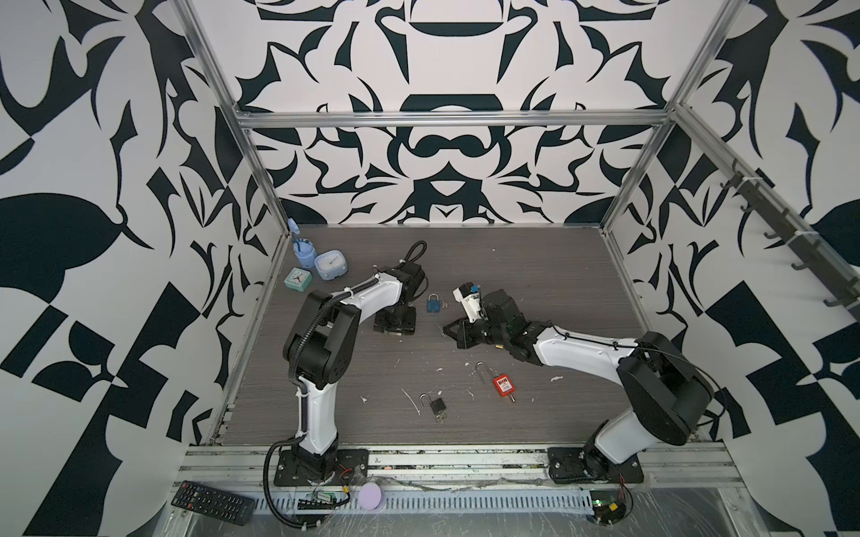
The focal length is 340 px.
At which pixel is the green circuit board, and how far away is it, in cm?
(322, 500), 73.2 cm
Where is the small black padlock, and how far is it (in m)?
(438, 406), 0.839 m
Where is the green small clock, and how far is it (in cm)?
(297, 279), 105.7 cm
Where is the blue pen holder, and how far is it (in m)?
(305, 252), 1.061 m
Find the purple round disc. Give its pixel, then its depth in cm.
(371, 496), 64.3 cm
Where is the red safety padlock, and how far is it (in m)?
(502, 383), 0.862 m
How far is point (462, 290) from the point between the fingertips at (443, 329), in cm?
12.9
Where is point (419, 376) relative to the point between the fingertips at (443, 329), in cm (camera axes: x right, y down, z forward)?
-6.2, 13.0, 3.1
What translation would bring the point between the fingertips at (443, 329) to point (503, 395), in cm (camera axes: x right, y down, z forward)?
15.0, 16.3, -1.5
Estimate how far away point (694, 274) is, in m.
0.88
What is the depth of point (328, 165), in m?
1.10
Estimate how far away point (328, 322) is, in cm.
57.7
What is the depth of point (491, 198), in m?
1.20
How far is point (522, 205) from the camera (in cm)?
123.4
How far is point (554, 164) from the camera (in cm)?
110.2
